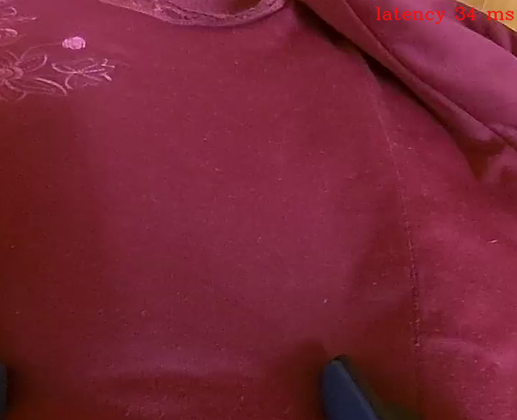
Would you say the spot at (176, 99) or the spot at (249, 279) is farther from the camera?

spot at (176, 99)

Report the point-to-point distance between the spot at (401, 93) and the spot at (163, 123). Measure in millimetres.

132

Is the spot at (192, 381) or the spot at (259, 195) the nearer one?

spot at (192, 381)

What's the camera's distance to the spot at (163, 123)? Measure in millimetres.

176

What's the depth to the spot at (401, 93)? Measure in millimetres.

230

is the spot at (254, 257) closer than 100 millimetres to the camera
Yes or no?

No.

